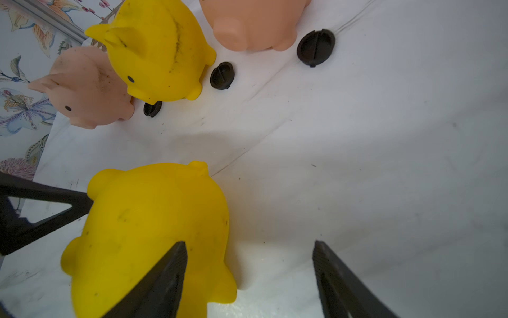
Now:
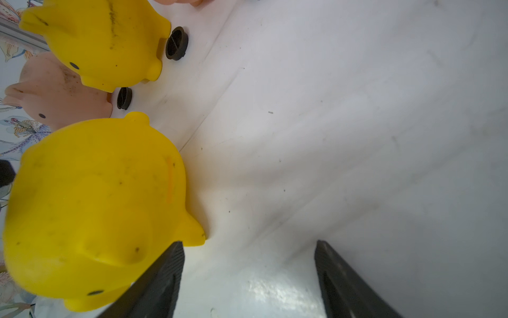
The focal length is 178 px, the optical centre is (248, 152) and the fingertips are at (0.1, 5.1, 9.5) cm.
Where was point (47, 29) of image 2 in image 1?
[121, 48]
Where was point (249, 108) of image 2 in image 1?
[292, 156]
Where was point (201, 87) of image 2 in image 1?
[245, 123]
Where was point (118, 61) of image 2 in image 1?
[171, 83]
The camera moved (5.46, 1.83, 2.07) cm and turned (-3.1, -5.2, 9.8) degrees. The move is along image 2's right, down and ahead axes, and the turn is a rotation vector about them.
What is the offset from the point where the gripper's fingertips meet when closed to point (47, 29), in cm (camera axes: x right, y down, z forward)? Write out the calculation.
Same point in image 1: (121, 48)
Lens distortion: small
Corrected for the turn = (121, 48) rotated by (3.1, 5.2, -9.8) degrees = (125, 63)
Shift in x = 125 - 47 = 78 px
Pixels from centre = 125 - 248 = -123 px
Depth = (focal length × move right - pixels from centre × move ahead) / shift = (178 × 5.46 - (-123) × 2.07) / 78 = (971.88 - (-254.61)) / 78 = 1226.49 / 78 = 15.7 cm
Right of the camera ≈ -17.8 cm
Down from the camera ≈ -10.1 cm
Offset = (right, down, depth) - fingertips = (-17.8, -10.1, 15.7) - (0.1, 5.1, 9.5) = (-17.9, -15.2, 6.2) cm
Would the fingertips close on that exact spot? no
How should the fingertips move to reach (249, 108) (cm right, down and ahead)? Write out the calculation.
Same point in image 1: (292, 156)
Lens distortion: small
Corrected for the turn = (292, 156) rotated by (3.1, 5.2, -9.8) degrees = (309, 137)
Shift in x = 309 - 249 = 60 px
Pixels from centre = 309 - 248 = 61 px
Depth = (focal length × move right - pixels from centre × move ahead) / shift = (178 × 5.46 - 61 × 2.07) / 60 = (971.88 - 126.27) / 60 = 845.61 / 60 = 14.1 cm
Right of the camera ≈ 0.1 cm
Down from the camera ≈ -3.2 cm
Offset = (right, down, depth) - fingertips = (0.1, -3.2, 14.1) - (0.1, 5.1, 9.5) = (0.0, -8.3, 4.6) cm
Would the fingertips close on that exact spot? no
